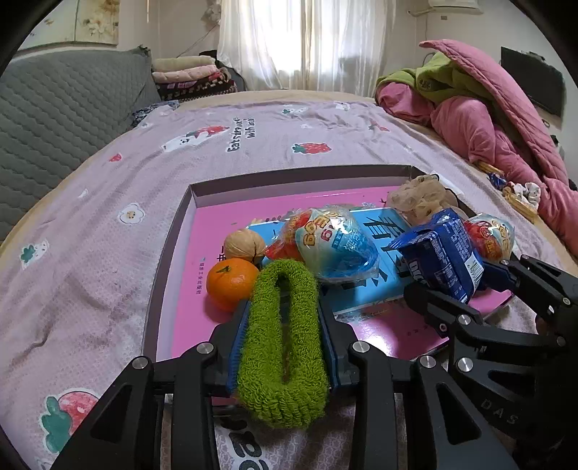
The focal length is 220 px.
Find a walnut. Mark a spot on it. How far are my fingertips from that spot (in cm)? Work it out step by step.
Where the fingertips would meet: at (285, 306), depth: about 13.1 cm
Walnut: at (245, 246), depth: about 16.0 cm
Ahead = object depth - fingertip depth = 16.0 - 13.1 = 2.9 cm
Right of the fingertips: about -2.9 cm
Down from the fingertips: about -3.6 cm
Distance = sqrt(ahead^2 + right^2 + down^2) = sqrt(2.9^2 + (-2.9)^2 + (-3.6)^2) = 5.5 cm
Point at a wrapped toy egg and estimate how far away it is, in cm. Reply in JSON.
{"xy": [333, 246], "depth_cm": 12.8}
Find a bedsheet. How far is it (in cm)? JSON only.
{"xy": [108, 235], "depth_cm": 19.9}
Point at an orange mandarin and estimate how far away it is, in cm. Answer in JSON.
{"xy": [231, 284], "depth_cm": 13.0}
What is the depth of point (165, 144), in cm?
41.2
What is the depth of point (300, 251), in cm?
14.0
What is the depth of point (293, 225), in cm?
14.7
